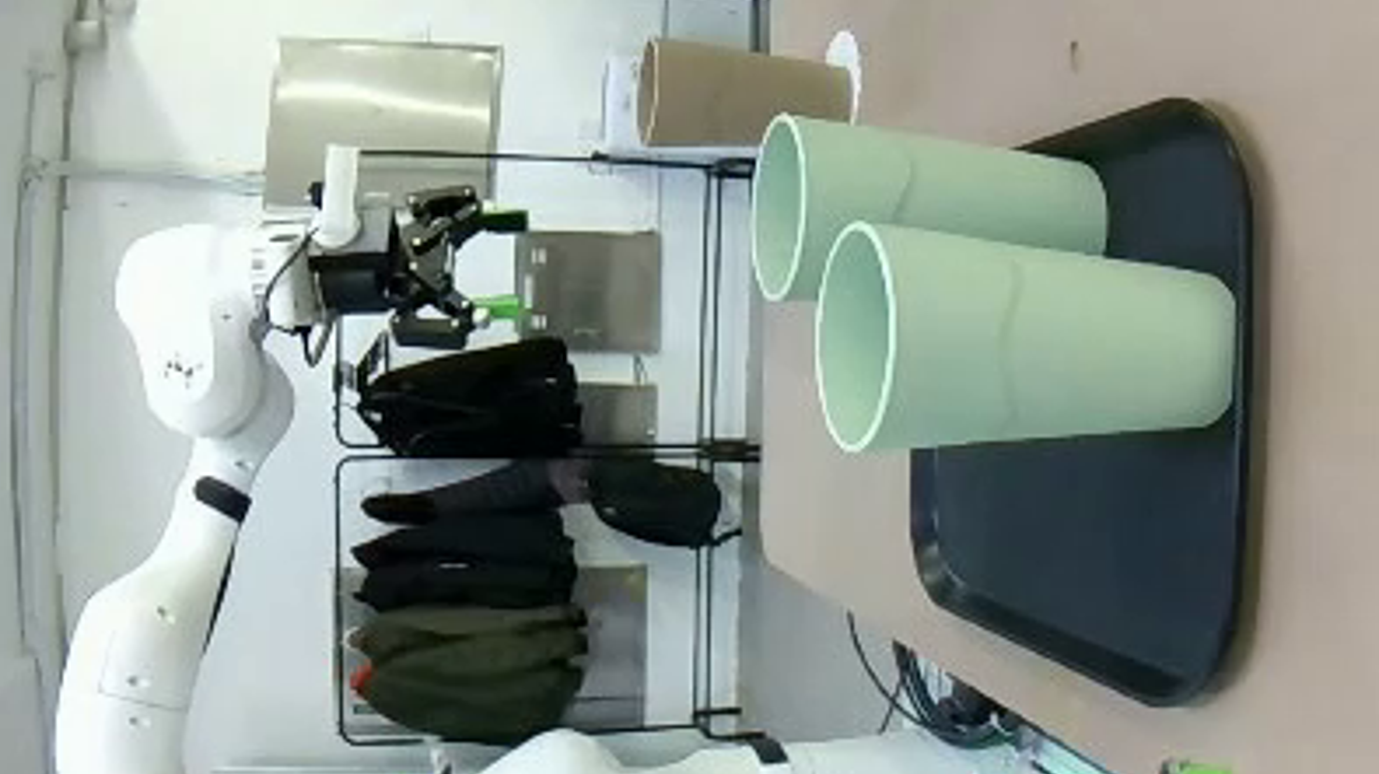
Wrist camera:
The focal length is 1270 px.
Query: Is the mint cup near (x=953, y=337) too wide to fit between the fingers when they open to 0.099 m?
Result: No
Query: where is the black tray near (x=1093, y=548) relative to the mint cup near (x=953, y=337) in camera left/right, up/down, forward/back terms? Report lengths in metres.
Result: 0.094 m to the right, then 0.087 m down, then 0.169 m forward
